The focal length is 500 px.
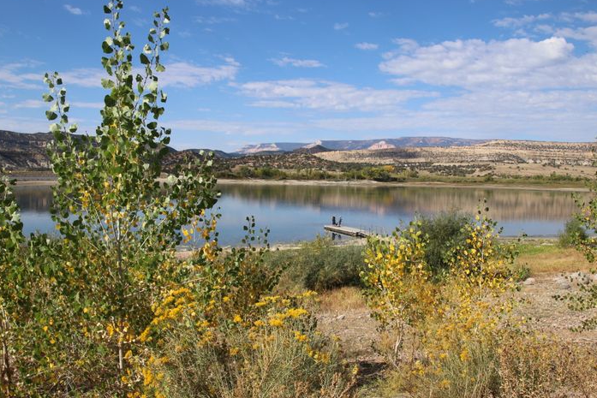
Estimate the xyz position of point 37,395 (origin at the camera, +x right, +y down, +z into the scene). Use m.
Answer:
(-2.58, 1.94, 4.86)

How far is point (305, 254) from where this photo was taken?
17.7 m

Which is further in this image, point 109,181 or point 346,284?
point 346,284

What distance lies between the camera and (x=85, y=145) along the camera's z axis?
4.83m

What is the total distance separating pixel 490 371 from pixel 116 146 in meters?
4.21

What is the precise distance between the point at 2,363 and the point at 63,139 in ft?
7.83

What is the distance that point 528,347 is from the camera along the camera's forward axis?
547cm

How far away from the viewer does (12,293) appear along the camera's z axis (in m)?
4.72

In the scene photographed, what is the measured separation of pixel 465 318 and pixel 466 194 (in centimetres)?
7258

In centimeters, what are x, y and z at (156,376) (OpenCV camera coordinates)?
(-118, 147, 414)

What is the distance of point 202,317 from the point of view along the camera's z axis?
15.7ft

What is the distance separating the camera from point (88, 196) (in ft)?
15.5

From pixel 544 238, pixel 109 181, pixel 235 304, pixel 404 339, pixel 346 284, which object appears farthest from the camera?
pixel 544 238

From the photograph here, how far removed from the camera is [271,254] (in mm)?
18028

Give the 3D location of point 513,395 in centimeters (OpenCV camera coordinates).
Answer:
(189, 173, 456)

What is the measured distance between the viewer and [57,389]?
5636mm

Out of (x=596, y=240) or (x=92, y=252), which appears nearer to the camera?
(x=92, y=252)

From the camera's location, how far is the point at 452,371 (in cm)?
518

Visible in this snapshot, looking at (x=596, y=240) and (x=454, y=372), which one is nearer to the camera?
(x=454, y=372)

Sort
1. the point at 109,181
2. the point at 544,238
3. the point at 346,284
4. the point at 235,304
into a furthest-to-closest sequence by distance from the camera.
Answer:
the point at 544,238 > the point at 346,284 > the point at 235,304 > the point at 109,181

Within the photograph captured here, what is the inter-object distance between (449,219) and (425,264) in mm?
12611

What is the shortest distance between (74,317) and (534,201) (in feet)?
236

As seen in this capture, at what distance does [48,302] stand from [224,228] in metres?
33.1
